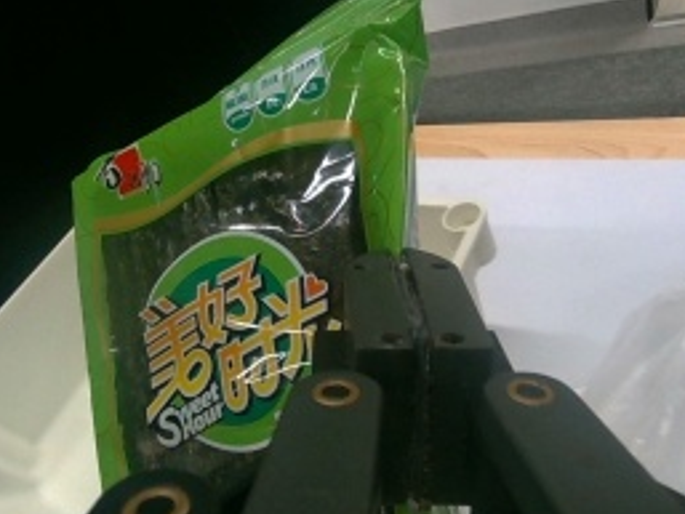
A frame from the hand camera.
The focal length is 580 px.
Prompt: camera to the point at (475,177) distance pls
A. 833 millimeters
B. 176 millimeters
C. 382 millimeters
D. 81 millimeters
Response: C.

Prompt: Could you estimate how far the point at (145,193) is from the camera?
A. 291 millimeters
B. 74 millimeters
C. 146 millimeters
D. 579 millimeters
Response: C.

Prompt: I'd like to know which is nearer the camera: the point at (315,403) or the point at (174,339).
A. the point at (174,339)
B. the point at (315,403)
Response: B.

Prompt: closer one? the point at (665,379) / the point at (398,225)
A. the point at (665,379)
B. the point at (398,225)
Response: B.

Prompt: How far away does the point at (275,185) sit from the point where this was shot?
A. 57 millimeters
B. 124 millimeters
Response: B.

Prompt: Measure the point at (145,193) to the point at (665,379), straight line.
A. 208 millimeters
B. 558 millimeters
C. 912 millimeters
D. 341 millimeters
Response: A.

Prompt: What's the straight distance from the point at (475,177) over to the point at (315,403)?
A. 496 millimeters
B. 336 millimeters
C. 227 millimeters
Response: B.

